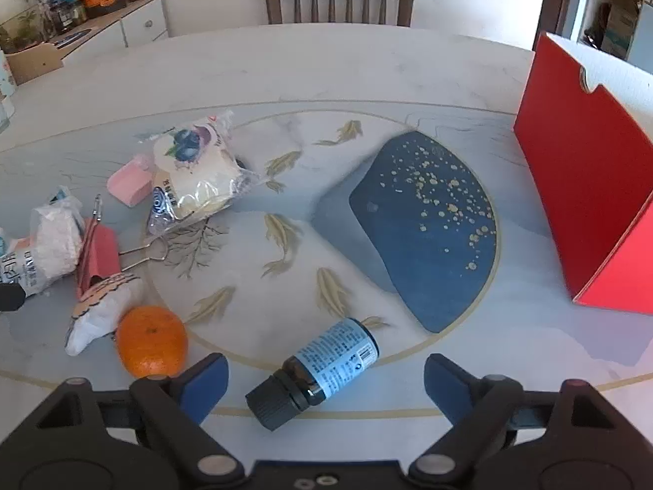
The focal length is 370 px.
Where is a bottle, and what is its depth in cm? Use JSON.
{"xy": [316, 373], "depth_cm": 14.9}
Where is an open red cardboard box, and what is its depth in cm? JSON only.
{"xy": [609, 192], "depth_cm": 15.6}
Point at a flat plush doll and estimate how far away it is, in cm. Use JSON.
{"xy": [103, 306], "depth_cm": 14.7}
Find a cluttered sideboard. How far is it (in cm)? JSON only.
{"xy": [103, 33], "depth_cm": 63.8}
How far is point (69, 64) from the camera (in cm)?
55.0
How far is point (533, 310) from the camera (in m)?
0.191
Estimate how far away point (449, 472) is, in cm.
5.4
